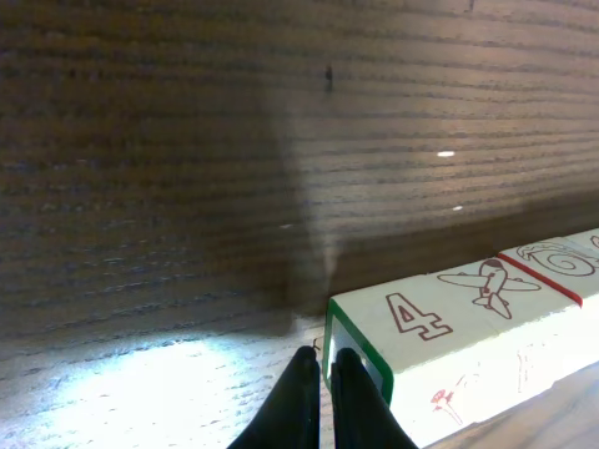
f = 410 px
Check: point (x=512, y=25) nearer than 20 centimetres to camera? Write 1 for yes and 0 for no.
1
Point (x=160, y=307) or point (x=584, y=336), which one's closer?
Looks like point (x=160, y=307).
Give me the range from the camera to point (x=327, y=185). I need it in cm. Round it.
It's 9 centimetres away.
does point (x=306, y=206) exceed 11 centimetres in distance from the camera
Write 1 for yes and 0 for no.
0
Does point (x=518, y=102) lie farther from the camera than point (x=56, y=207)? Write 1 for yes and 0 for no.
1
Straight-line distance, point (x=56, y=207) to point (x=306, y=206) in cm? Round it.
~5 centimetres
